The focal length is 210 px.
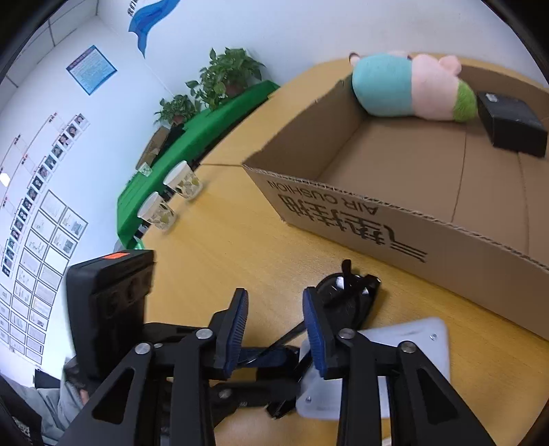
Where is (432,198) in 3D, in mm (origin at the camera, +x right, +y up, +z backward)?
(152, 38, -161)

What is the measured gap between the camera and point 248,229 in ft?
0.91

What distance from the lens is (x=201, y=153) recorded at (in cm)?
95.8

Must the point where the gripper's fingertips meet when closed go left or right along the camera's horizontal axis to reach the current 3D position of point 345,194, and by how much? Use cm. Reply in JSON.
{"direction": "right", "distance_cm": 3.7}

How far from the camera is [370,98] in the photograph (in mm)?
221

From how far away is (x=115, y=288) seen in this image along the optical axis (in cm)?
9.6

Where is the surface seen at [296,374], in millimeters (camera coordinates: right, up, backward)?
(15, -96, -126)

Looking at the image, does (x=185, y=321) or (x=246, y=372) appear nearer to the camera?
(x=246, y=372)

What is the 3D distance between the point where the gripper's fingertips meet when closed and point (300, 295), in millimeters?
64

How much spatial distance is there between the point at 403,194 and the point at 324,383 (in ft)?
0.60

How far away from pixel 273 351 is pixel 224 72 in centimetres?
123.4

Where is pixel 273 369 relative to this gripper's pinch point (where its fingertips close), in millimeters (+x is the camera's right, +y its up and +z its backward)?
(-2, -64, -10)

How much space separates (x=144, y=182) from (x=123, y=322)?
45.50 inches

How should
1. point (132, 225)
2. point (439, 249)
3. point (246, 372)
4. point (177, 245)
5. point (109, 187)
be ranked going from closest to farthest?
point (439, 249) < point (246, 372) < point (177, 245) < point (132, 225) < point (109, 187)

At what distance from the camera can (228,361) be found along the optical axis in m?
0.07

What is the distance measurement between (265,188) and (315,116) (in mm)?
122

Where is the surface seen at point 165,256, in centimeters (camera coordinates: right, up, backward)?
(-21.1, -3.5, -36.9)

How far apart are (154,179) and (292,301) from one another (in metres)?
0.95

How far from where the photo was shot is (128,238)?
81.2cm

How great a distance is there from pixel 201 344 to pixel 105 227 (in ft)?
8.04

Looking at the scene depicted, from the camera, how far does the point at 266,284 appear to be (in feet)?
0.70

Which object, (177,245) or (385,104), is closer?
(385,104)

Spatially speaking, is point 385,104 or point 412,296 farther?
point 385,104

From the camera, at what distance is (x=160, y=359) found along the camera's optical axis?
0.06 m

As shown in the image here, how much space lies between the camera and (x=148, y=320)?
0.945ft

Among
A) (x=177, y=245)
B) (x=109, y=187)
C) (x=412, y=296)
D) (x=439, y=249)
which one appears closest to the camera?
(x=439, y=249)

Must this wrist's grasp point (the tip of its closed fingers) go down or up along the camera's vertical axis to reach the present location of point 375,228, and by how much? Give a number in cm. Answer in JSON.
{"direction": "up", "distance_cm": 4.2}
